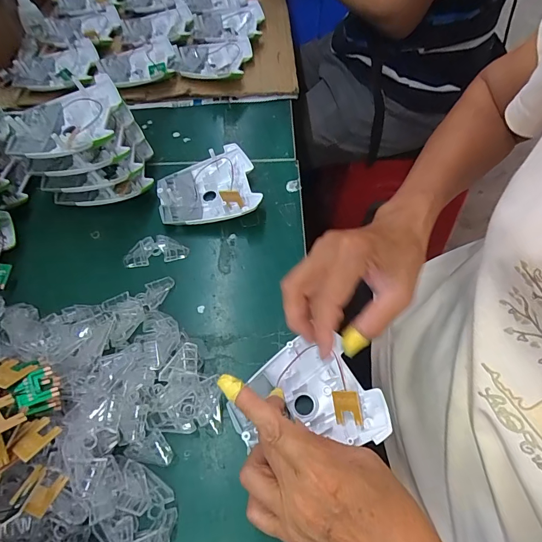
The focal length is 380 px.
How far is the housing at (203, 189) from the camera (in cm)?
42.3
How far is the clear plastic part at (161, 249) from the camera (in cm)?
39.5
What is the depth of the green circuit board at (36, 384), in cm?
27.2
